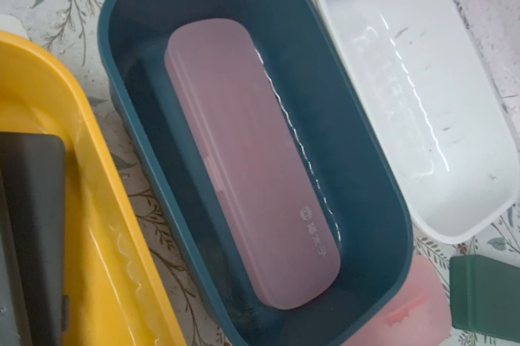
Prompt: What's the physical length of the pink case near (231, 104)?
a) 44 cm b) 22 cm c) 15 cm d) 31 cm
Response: b)

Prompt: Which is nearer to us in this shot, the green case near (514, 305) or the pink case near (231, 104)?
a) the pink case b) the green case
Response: a)

